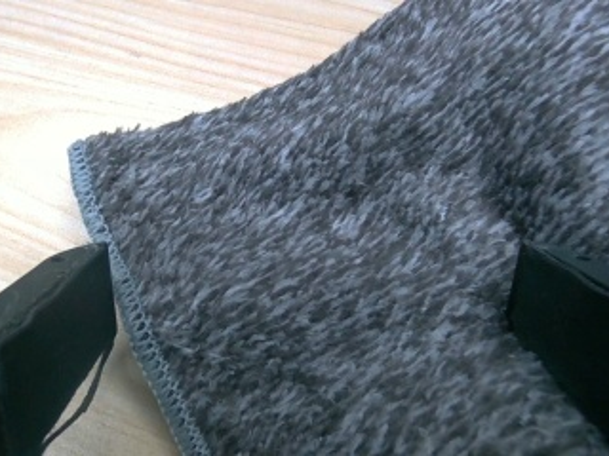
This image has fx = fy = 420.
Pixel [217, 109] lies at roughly 13.2 cm from the camera.
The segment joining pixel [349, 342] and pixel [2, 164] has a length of 11.6 cm.
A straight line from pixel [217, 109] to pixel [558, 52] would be 9.3 cm long.
